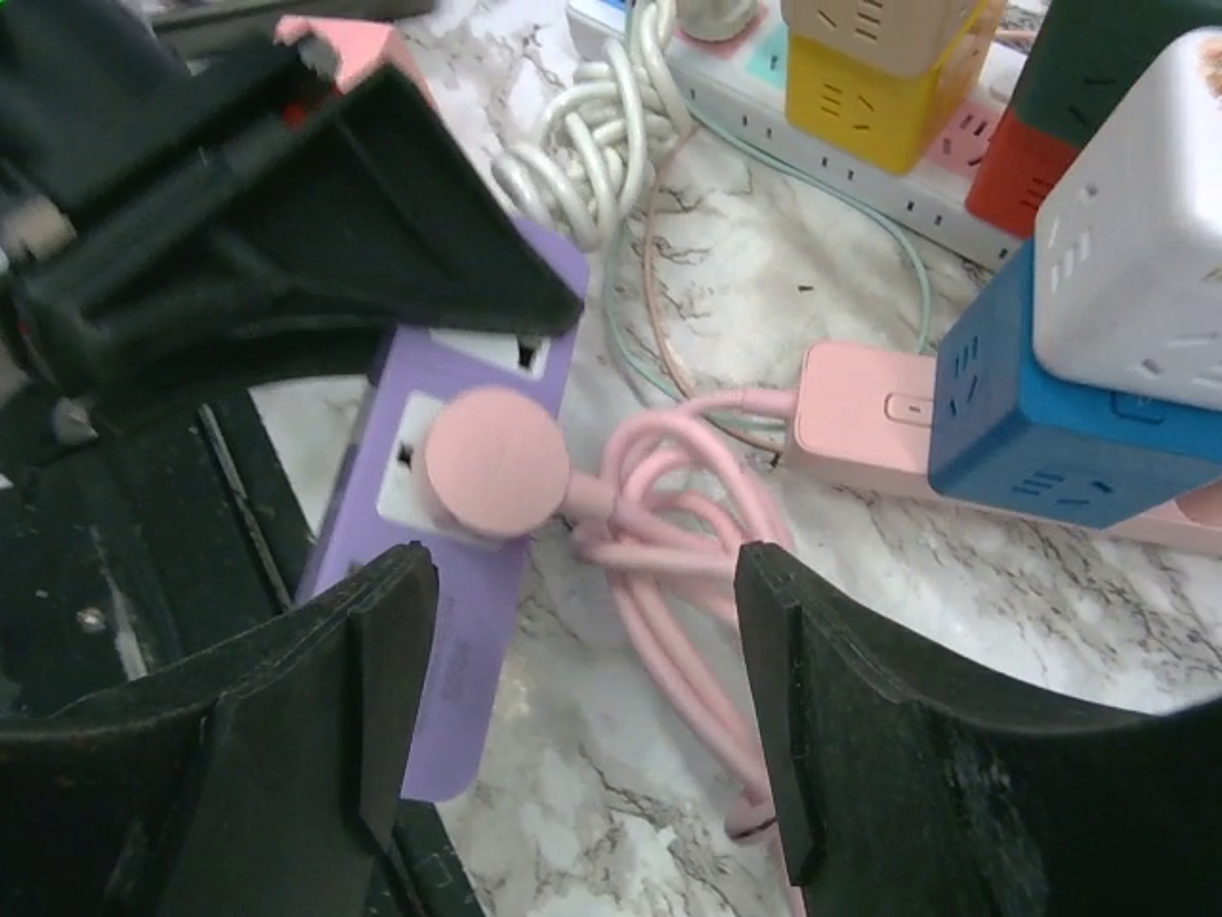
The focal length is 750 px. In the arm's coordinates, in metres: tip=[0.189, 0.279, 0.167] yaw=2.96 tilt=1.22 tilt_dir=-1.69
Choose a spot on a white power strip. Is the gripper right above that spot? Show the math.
White power strip: pixel (736, 85)
Spot straight below the gripper: (629, 607)
Gap right in the picture ≈ 0.043 m
Gap up in the picture ≈ 0.235 m
Picture right, in the arm's axes = (cos(yaw), sin(yaw)) = (cos(2.96), sin(2.96)) = (-0.984, 0.181)
Picture up, in the arm's axes = (-sin(yaw), cos(yaw)) = (-0.181, -0.984)
Move = gap right × picture right + gap up × picture up = 0.043 × (-0.984, 0.181) + 0.235 × (-0.181, -0.984) = (-0.085, -0.223) m
Goal = tip + move = (0.189, 0.279) + (-0.085, -0.223) = (0.104, 0.056) m
Distance to move = √((-0.085)² + (-0.223)²) = 0.239 m
Lined up (within 0.02 m)? 0.239 ≥ 0.02, so no
